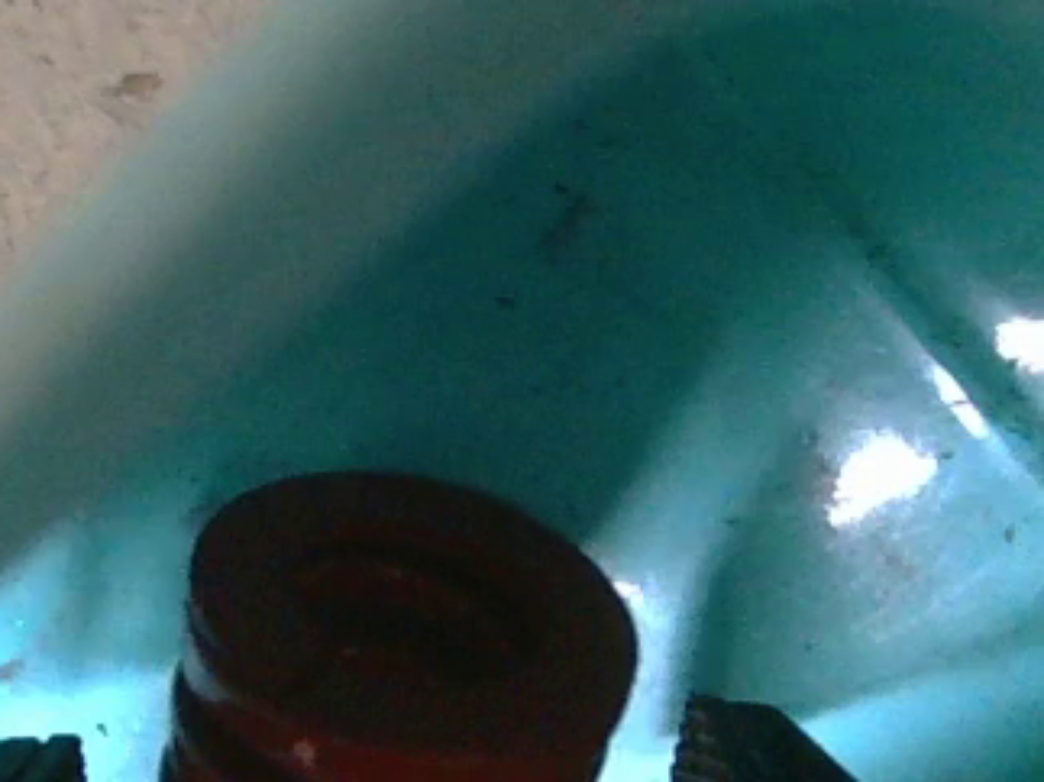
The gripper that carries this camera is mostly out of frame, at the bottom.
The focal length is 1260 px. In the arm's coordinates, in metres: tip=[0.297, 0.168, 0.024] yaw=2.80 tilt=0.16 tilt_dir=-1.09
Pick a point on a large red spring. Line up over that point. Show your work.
Large red spring: pixel (392, 767)
Going straight down, the gripper lands at: (361, 776)
Offset right in the image ≈ 0.003 m
Offset up in the image ≈ 0.009 m
Image right, in the arm's axes = (cos(yaw), sin(yaw)) = (cos(2.80), sin(2.80)) = (-0.942, 0.335)
Image up, in the arm's axes = (-sin(yaw), cos(yaw)) = (-0.335, -0.942)
Move = offset right * image right + offset up * image up = 0.003 * (-0.942, 0.335) + 0.009 * (-0.335, -0.942) = (-0.006, -0.007) m
Goal = tip + move = (0.297, 0.168) + (-0.006, -0.007) = (0.291, 0.161) m
Distance to move = sqrt((-0.006)^2 + (-0.007)^2) = 0.009 m
Lined up before moving (within 0.02 m)? 0.009 < 0.02, so yes
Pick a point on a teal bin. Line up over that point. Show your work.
Teal bin: pixel (298, 189)
Going straight down, the gripper lands at: (361, 776)
Offset right in the image ≈ -0.005 m
Offset up in the image ≈ 0.043 m
Image right, in the arm's axes = (cos(yaw), sin(yaw)) = (cos(2.80), sin(2.80)) = (-0.942, 0.335)
Image up, in the arm's axes = (-sin(yaw), cos(yaw)) = (-0.335, -0.942)
Move = offset right * image right + offset up * image up = -0.005 * (-0.942, 0.335) + 0.043 * (-0.335, -0.942) = (-0.010, -0.042) m
Goal = tip + move = (0.297, 0.168) + (-0.010, -0.042) = (0.287, 0.126) m
Distance to move = sqrt((-0.010)^2 + (-0.042)^2) = 0.043 m
Lined up before moving (within 0.02 m)? 0.043 >= 0.02, so no
